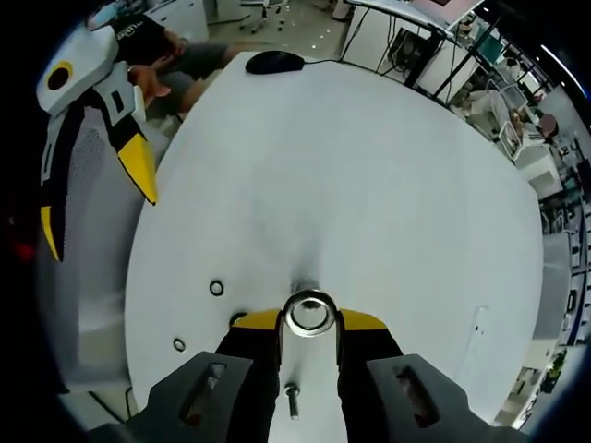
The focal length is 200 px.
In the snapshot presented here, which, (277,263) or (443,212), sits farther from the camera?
(443,212)

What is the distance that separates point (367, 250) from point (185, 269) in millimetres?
217

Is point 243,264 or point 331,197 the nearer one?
point 243,264

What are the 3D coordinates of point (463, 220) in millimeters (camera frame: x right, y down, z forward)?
(267, -9, 245)

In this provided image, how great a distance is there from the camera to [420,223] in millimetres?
235

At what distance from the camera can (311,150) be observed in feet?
0.795

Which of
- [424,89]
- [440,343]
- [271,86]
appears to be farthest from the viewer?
[424,89]

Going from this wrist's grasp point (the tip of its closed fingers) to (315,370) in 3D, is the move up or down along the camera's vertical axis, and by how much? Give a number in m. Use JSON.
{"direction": "down", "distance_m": 0.109}

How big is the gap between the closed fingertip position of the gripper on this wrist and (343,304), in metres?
0.093

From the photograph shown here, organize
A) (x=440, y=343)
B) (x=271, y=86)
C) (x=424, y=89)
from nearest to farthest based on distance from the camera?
(x=440, y=343), (x=271, y=86), (x=424, y=89)

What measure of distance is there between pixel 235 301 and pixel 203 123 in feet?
0.837

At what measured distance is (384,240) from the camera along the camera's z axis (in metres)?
0.225

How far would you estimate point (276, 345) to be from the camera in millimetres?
68

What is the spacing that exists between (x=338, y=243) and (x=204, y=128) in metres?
0.248

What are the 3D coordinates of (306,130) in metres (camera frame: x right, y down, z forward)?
(0.005, -0.131, 0.249)

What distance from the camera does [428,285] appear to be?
0.217 meters

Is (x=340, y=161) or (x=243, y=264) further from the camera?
(x=340, y=161)

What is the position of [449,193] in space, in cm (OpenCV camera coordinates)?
(24.0, -5.2, 25.2)

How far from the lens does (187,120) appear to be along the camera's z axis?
0.242 m

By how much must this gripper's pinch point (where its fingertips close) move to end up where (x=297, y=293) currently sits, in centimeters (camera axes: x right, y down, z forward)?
(-0.7, -1.6, 0.2)

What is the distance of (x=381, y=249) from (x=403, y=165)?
131 millimetres

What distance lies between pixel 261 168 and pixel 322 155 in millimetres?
80

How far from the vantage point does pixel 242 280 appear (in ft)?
0.661

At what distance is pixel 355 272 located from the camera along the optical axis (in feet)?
0.701

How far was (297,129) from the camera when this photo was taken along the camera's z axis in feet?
0.816

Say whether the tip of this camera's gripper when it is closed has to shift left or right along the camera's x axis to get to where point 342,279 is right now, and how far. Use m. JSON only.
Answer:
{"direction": "right", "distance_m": 0.040}

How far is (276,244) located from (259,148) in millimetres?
127
